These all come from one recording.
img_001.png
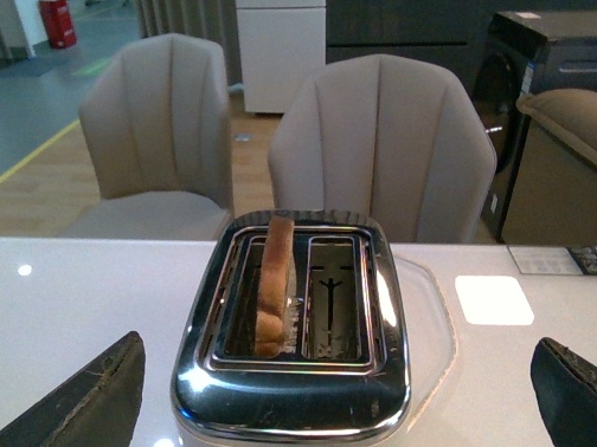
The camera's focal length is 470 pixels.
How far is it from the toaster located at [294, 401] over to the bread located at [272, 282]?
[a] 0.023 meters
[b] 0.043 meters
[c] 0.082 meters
[c]

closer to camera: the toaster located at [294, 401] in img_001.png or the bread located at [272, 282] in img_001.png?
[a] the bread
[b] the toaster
[b]

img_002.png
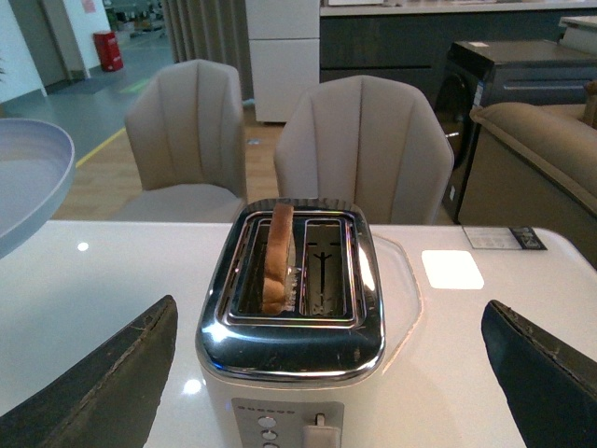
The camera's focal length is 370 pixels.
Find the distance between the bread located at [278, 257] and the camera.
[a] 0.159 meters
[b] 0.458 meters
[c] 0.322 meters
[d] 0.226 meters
[c]

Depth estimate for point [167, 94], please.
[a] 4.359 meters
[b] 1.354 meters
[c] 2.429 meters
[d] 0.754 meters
[b]

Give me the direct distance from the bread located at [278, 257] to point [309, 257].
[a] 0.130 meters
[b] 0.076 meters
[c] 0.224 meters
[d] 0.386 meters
[a]

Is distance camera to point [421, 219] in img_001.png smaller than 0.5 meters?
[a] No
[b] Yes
[a]

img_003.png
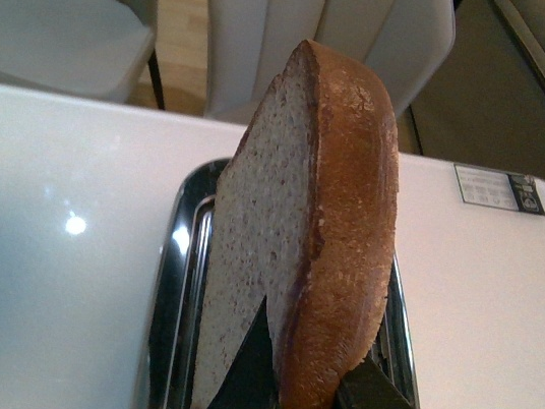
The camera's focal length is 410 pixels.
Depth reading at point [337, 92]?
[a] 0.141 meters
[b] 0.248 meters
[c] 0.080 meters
[c]

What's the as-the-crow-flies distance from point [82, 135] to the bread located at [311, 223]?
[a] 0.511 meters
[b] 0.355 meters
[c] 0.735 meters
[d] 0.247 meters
[a]

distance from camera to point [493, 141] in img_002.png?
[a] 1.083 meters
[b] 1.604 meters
[b]

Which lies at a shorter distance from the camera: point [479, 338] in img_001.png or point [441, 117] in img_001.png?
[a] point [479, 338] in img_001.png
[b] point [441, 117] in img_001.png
[a]

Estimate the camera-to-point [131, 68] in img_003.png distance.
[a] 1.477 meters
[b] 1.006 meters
[b]

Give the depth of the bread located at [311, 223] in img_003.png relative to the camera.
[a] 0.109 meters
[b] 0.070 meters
[b]

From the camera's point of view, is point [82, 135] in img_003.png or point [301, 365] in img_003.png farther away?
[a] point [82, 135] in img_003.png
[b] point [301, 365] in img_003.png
[a]

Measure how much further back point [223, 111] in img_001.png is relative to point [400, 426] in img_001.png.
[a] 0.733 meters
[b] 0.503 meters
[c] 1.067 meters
[c]

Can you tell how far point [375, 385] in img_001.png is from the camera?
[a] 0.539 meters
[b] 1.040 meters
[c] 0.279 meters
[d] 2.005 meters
[c]

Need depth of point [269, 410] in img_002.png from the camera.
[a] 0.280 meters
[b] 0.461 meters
[a]

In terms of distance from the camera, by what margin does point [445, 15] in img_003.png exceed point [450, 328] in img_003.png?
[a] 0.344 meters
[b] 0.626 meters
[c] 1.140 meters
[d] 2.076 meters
[a]

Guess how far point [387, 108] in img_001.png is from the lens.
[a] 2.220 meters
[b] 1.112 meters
[b]

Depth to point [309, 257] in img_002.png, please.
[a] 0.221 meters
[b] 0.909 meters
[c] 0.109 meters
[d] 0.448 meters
[d]

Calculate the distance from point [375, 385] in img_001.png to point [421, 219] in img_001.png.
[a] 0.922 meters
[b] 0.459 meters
[a]

